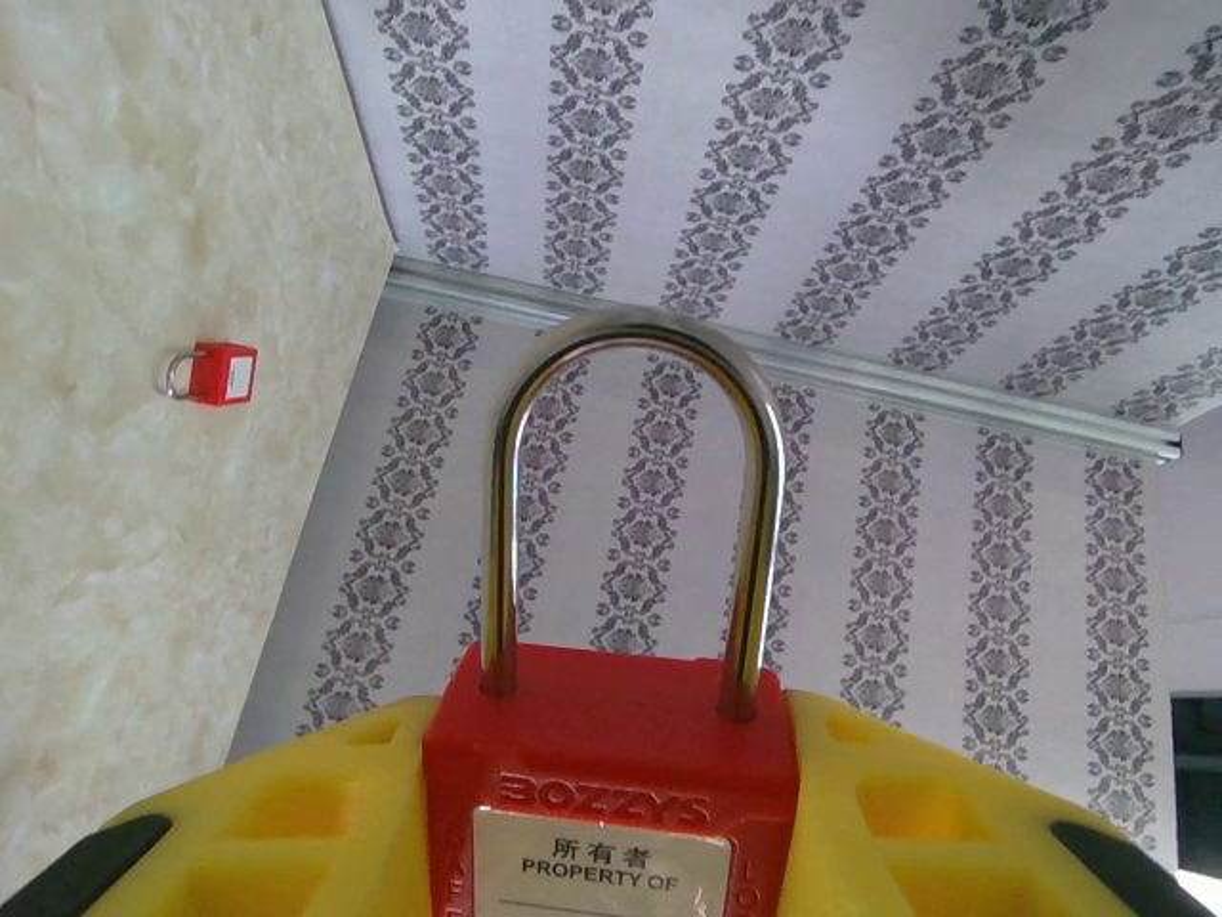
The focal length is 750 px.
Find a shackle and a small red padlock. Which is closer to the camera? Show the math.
Shackle: at (655, 329), depth ≈ 7.4 cm
Small red padlock: at (222, 363), depth ≈ 47.5 cm
Comparison: 7.4 < 47.5
Answer: shackle
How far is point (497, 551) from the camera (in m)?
0.08
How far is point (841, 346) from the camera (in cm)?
86.1
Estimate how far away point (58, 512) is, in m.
0.38
